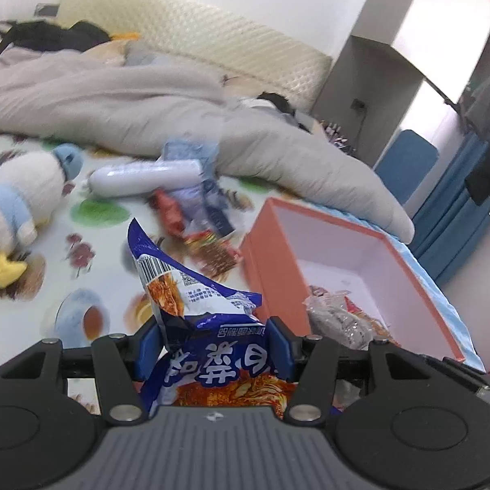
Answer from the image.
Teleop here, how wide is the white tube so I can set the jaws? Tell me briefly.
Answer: roughly 0.060 m
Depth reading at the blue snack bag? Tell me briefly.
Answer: Maybe 0.132 m.
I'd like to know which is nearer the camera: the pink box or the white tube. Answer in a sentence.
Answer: The pink box is closest.
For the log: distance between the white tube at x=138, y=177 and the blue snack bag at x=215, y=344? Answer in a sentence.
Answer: They're about 0.462 m apart.
